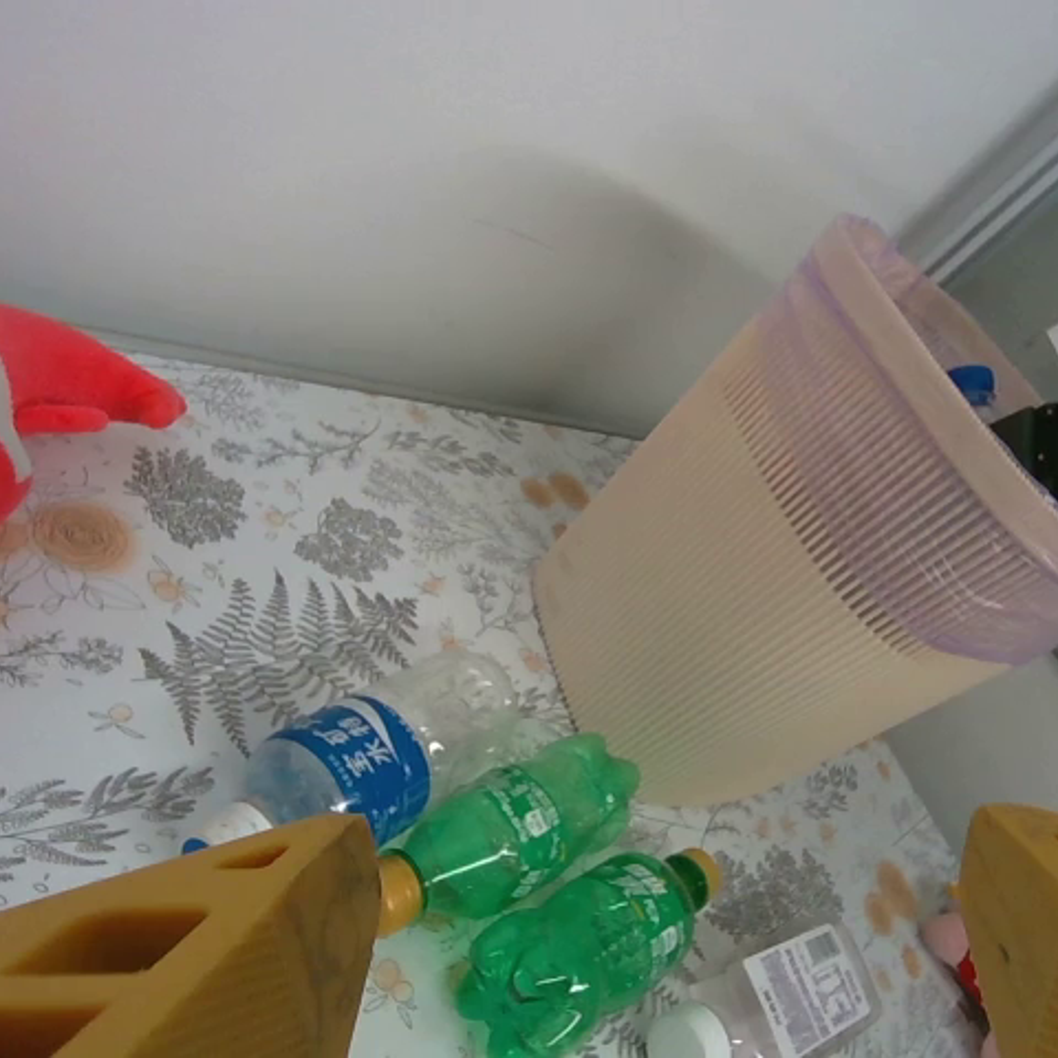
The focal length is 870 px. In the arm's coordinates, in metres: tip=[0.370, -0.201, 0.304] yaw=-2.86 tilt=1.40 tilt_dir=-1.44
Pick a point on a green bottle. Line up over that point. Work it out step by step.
Green bottle: pixel (508, 832)
Going straight down, the gripper lands: below the image
Offset right in the image ~ 0.111 m
Offset up in the image ~ 0.165 m
Image right, in the arm's axes = (cos(yaw), sin(yaw)) = (cos(-2.86), sin(-2.86)) = (-0.961, -0.278)
Image up, in the arm's axes = (-sin(yaw), cos(yaw)) = (0.278, -0.961)
Move = offset right * image right + offset up * image up = 0.111 * (-0.961, -0.278) + 0.165 * (0.278, -0.961) = (-0.061, -0.189) m
New position = tip + move = (0.370, -0.201) + (-0.061, -0.189) = (0.309, -0.390) m
Length of the move = sqrt((-0.061)**2 + (-0.189)**2) = 0.199 m
Already lined up (within 0.02 m)? 0.199 >= 0.02, so no
